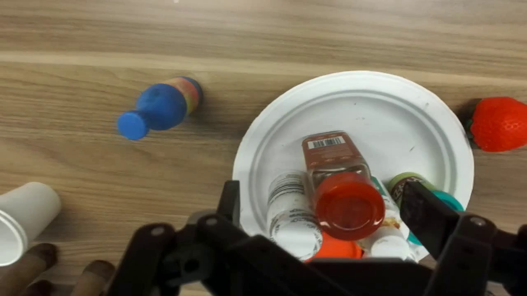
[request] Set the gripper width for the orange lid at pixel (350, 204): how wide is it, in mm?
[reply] About 40 mm
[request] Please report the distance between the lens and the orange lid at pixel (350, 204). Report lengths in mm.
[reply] About 187 mm
